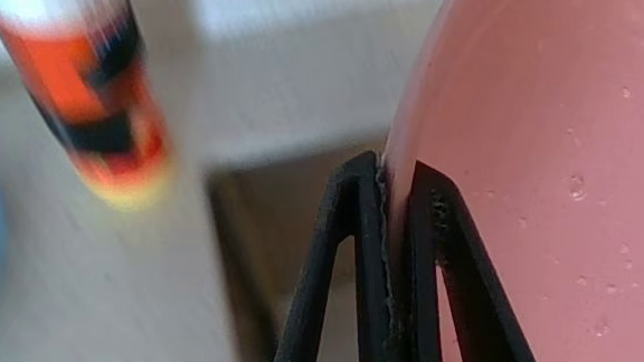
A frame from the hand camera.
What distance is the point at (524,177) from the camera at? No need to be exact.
Approx. 17 centimetres
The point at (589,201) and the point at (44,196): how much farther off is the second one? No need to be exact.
Approx. 23 centimetres
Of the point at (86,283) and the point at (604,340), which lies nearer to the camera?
The point at (604,340)
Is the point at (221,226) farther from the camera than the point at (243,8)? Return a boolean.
False
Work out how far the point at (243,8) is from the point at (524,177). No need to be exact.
Approx. 33 centimetres
